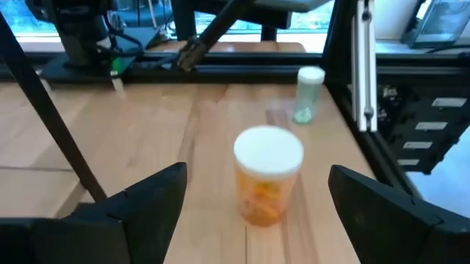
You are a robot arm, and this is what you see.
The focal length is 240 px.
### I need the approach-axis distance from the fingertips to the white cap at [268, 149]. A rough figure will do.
Something like 5 cm.

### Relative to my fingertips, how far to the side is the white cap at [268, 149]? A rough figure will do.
Best guess: 1 cm to the right.

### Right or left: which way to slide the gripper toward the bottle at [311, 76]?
Right, as far as I can tell.

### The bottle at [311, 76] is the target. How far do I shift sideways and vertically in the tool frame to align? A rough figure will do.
Move 6 cm to the right and 3 cm up.

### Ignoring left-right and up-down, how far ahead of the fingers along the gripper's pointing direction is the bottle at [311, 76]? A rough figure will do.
15 cm more.

